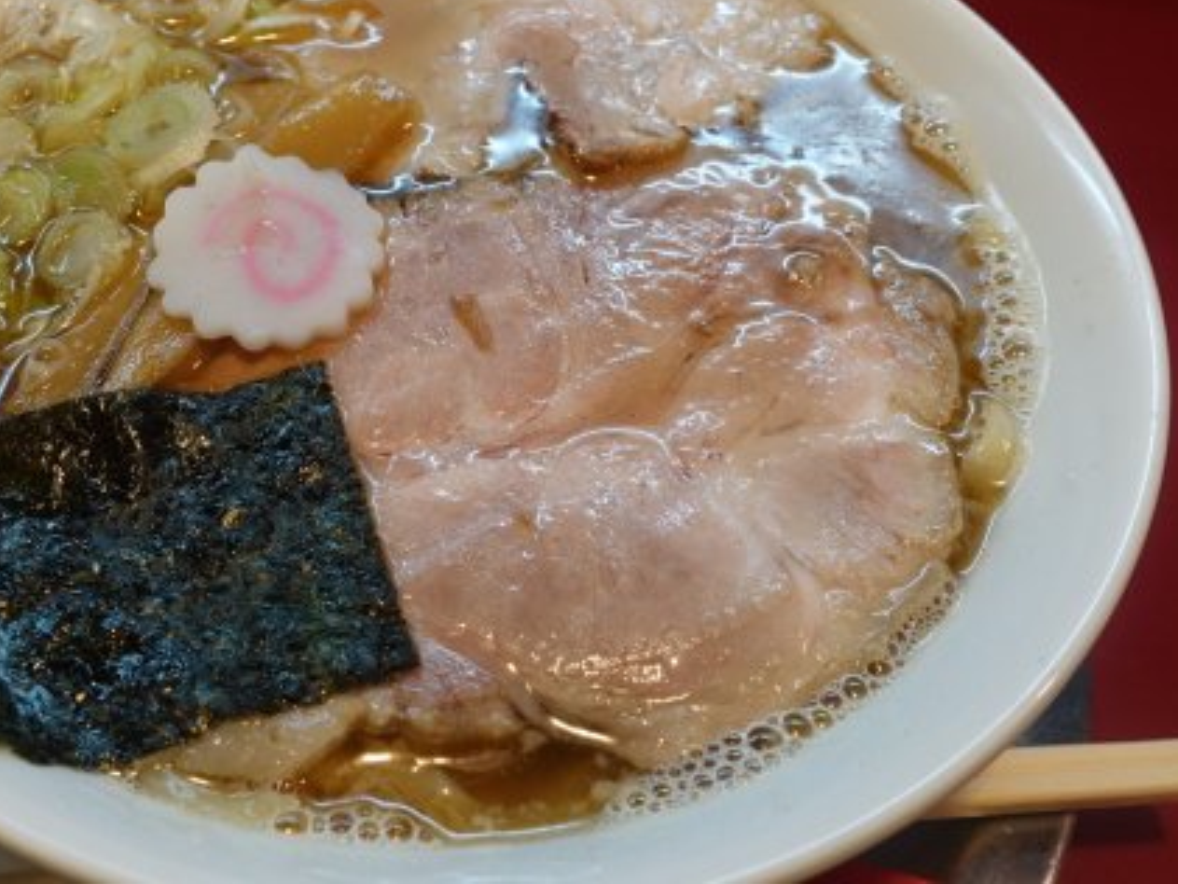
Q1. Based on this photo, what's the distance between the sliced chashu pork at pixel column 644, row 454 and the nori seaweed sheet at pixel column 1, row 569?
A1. 92 millimetres

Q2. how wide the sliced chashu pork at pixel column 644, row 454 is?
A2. 83 millimetres

